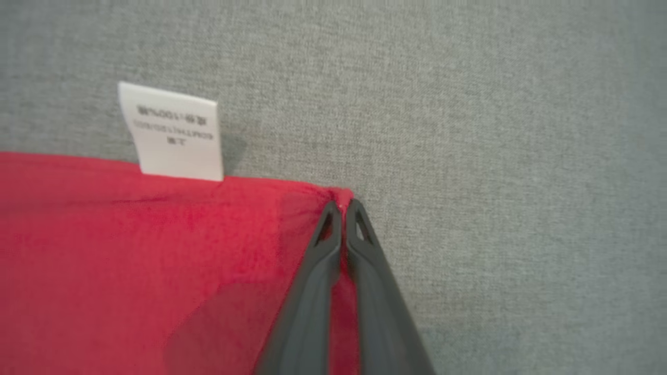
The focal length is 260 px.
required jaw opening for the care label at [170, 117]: 0.025 m
